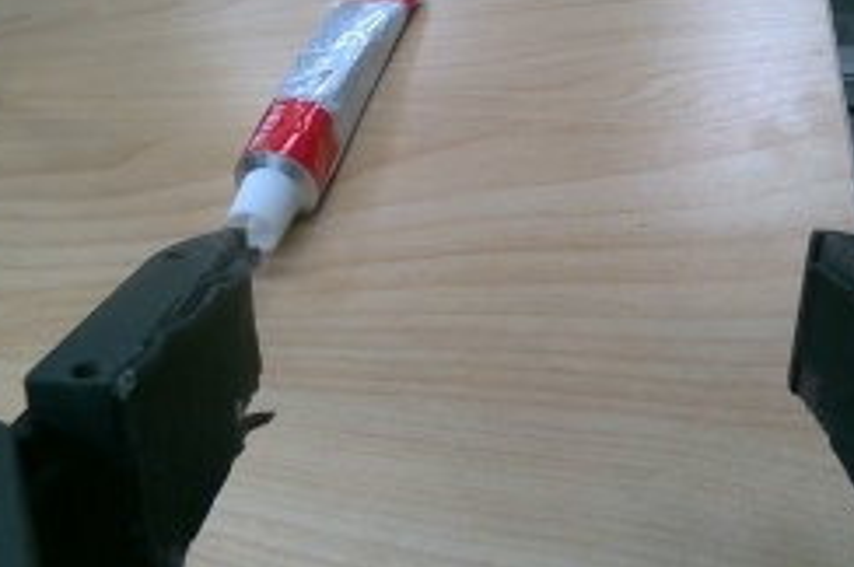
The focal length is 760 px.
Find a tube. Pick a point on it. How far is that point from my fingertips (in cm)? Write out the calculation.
Where the fingertips would meet: pixel (524, 278), depth ~ 11.2 cm
Tube: pixel (327, 92), depth ~ 20.6 cm
Forward = object depth - fingertip depth = 20.6 - 11.2 = 9.4 cm
Right of the fingertips ~ -4.6 cm
Down from the fingertips ~ -4.5 cm
Distance = sqrt(forward**2 + right**2 + down**2) = sqrt(9.4**2 + (-4.6)**2 + (-4.5)**2) = 11.4 cm
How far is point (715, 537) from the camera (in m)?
0.118
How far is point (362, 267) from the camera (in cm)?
17.9
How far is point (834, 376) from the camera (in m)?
0.086
